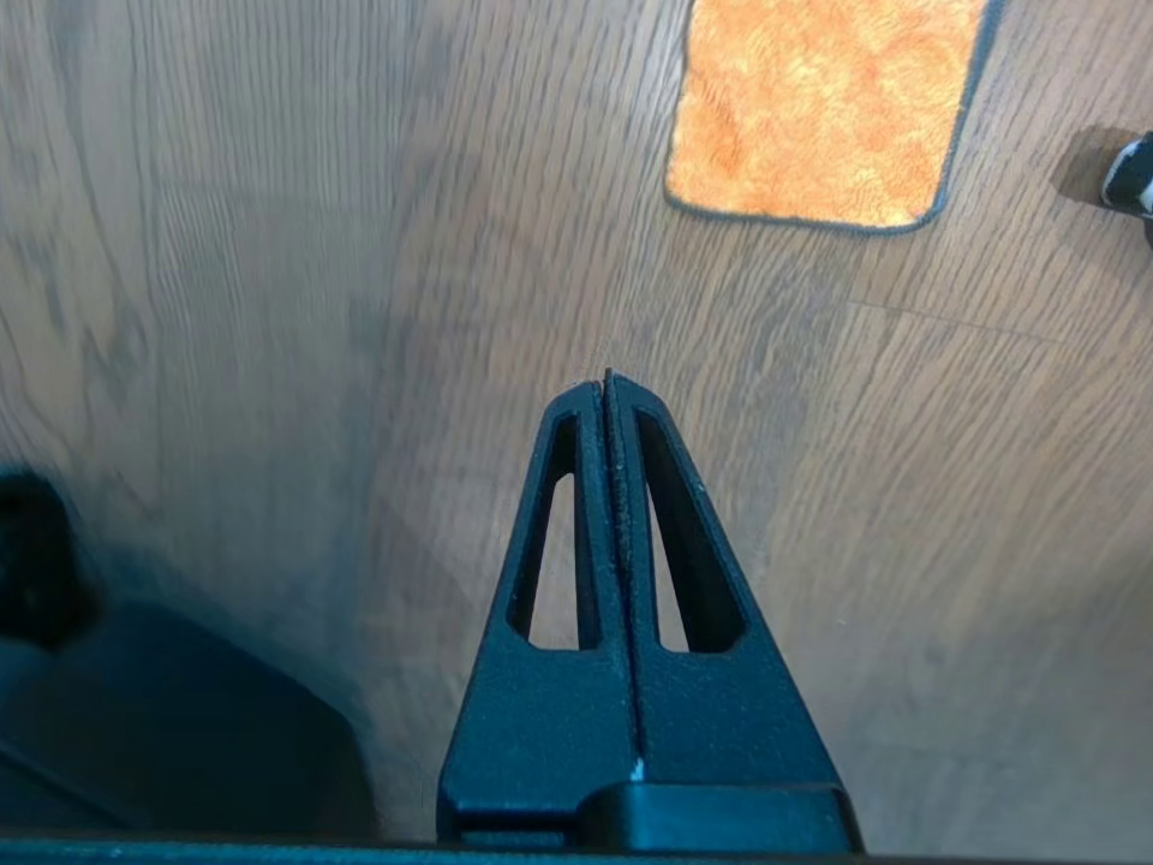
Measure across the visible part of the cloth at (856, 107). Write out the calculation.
Real size ≈ 13.2 cm
Edge pixels: (681, 87), (959, 119)
Apparent size = sqrt((959 - 681)^2 + (119 - 87)^2) = 280 px
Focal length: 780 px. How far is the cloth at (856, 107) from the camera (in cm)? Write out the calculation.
Distance = focal length * real size / apparent size = 780 * 13.2 / 280 = 36.8 cm
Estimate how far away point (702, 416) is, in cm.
44.2
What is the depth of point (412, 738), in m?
0.561
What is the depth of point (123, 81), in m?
0.383
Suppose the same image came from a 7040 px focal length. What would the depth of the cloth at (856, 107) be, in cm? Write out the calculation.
Distance = focal length * real size / apparent size = 7040 * 13.2 / 280 = 331.9 cm
